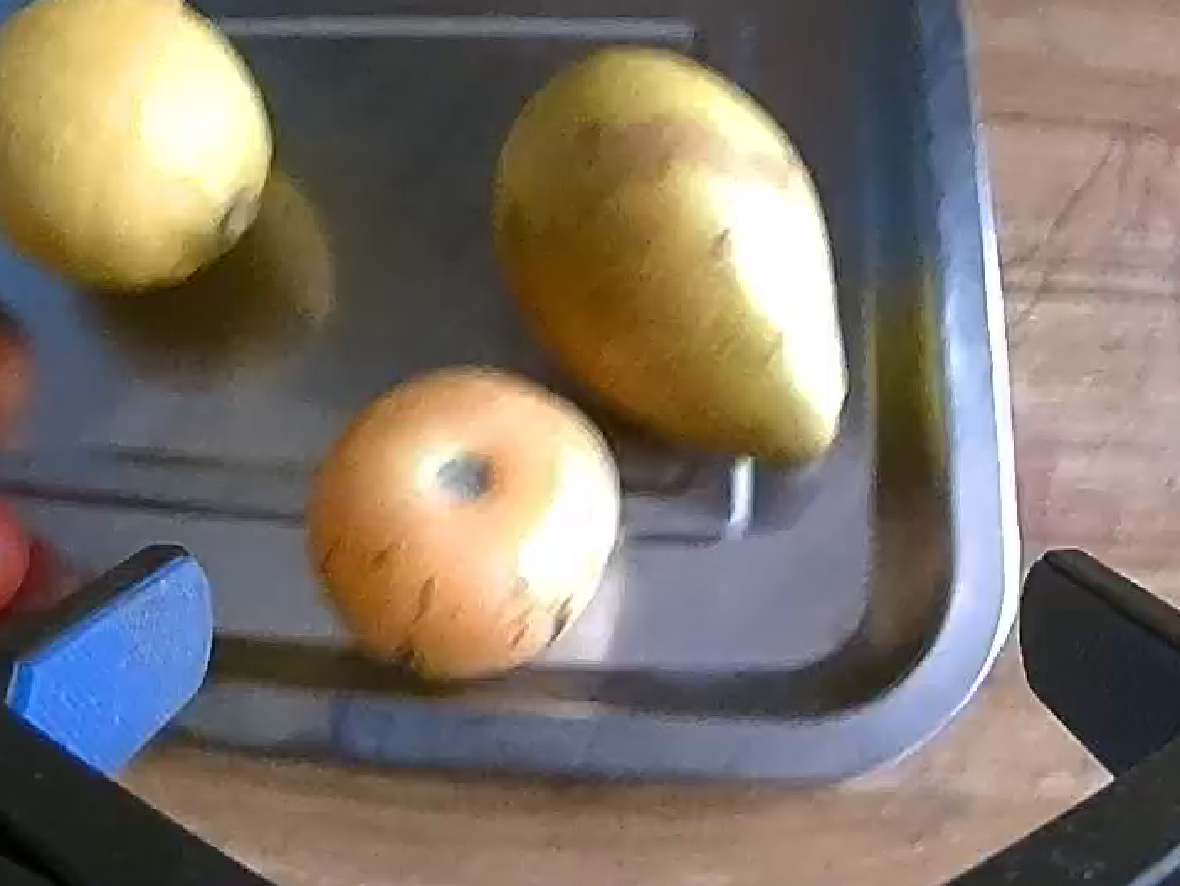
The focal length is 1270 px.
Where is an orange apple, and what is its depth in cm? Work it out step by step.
Pixel: (463, 523)
Edges: (393, 659), (532, 381)
Size in pixels = √((532 − 393)² + (659 − 381)²) = 311 px
Actual size ≈ 4.8 cm
Distance from the camera = focal length × actual size / size in pixels = 1270 × 4.8 / 311 = 19.6 cm
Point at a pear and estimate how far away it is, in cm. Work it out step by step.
Pixel: (669, 254)
Edges: (637, 48), (687, 447)
Size in pixels = √((687 − 637)² + (447 − 48)²) = 402 px
Actual size ≈ 6.5 cm
Distance from the camera = focal length × actual size / size in pixels = 1270 × 6.5 / 402 = 20.5 cm
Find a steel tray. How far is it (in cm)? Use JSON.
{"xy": [955, 44], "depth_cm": 24.6}
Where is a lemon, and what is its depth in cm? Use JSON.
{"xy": [115, 137], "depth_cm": 20.5}
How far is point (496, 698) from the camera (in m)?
0.20
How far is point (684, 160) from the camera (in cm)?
19.2
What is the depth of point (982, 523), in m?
0.20
